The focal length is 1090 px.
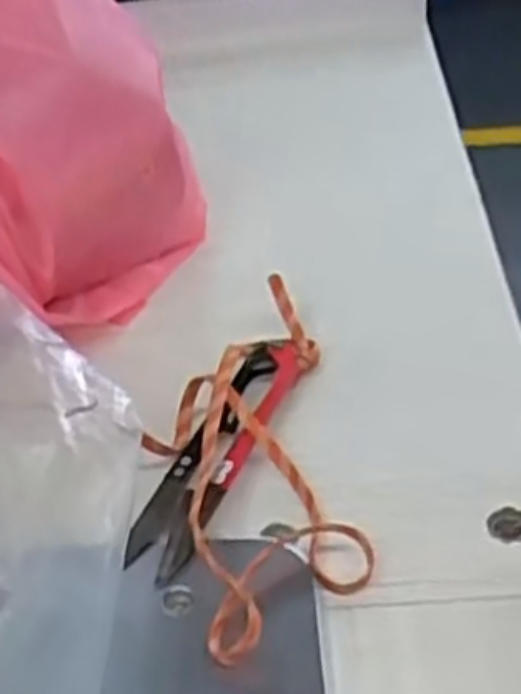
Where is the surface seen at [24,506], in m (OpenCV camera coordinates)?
(-0.070, 0.047, 0.315)

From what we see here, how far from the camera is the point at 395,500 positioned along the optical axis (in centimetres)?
33.6

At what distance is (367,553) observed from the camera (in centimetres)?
31.5

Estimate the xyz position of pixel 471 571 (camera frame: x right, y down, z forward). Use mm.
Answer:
(61, 65, 312)

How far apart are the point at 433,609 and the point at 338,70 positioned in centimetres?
34.2

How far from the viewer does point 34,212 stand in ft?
1.26

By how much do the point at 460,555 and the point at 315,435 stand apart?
6.6 centimetres

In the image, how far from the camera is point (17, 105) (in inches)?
14.87

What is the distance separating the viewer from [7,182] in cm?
37.4

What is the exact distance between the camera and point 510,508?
330 mm

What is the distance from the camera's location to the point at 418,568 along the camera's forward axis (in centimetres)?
31.4

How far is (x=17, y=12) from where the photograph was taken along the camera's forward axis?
379mm

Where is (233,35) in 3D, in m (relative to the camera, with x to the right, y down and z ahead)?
(-0.014, -0.158, 0.577)

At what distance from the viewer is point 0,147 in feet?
1.22
